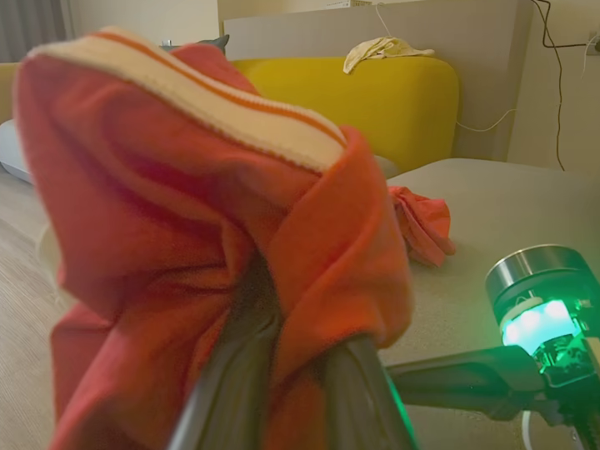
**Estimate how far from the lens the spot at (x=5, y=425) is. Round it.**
0.8 metres

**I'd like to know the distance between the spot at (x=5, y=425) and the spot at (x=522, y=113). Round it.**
1.9 metres

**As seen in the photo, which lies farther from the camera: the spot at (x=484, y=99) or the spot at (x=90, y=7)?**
The spot at (x=90, y=7)

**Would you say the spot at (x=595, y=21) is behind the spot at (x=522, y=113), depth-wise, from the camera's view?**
No

